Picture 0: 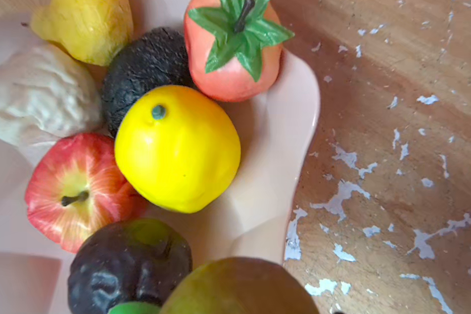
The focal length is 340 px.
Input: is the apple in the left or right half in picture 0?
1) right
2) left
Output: 2
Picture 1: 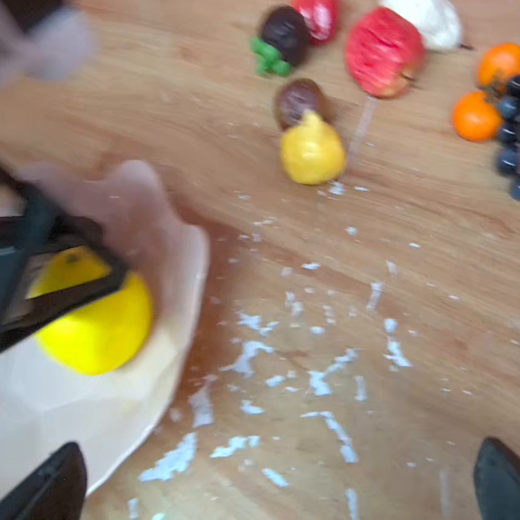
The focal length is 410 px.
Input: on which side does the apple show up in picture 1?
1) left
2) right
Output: 2
